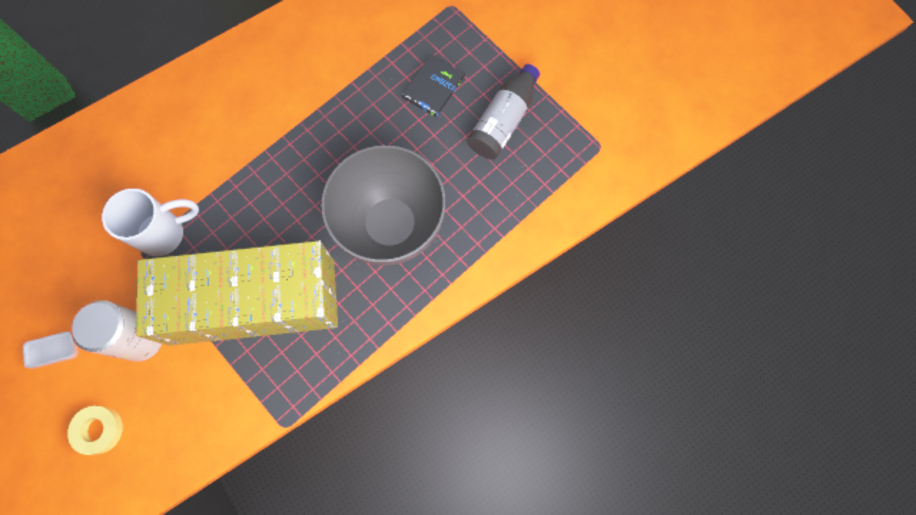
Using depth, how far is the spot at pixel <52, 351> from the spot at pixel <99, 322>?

18cm

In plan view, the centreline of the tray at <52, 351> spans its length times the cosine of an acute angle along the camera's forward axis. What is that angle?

75°

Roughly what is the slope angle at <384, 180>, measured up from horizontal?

49°

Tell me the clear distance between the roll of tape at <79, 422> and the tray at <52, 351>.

8cm

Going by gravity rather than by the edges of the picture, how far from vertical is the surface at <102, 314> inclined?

90°

